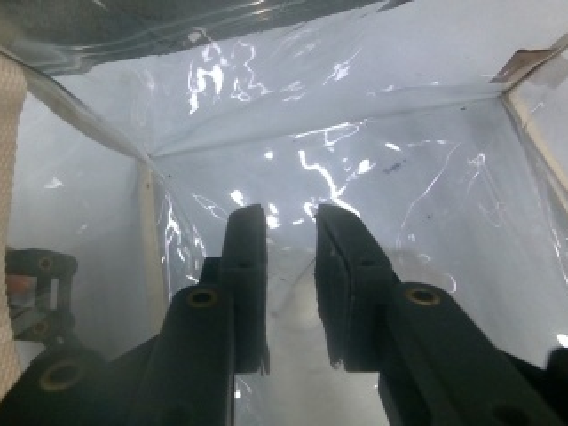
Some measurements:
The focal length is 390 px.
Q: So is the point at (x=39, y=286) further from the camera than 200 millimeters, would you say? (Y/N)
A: N
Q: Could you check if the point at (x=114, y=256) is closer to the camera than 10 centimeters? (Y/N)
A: N
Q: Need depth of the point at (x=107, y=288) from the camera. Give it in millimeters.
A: 228 millimeters
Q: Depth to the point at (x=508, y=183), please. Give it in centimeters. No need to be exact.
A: 24 centimeters
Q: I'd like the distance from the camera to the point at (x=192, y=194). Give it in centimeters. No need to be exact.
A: 24 centimeters
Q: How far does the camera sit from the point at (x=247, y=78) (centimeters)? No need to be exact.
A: 27 centimeters
